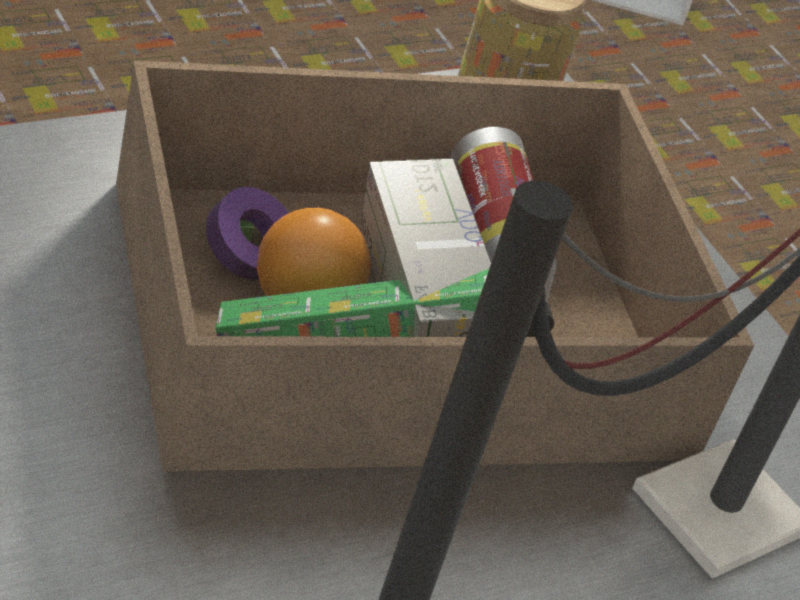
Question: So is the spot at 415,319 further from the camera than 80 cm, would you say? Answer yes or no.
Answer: Yes

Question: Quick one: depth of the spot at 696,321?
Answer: 133 cm

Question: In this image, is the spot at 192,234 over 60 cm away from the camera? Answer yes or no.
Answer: Yes

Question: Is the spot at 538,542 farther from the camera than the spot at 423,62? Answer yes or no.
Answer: No

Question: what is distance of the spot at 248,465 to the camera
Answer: 123 cm

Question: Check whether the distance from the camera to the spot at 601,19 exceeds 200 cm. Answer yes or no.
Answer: Yes

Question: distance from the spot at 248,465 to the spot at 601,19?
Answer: 222 cm

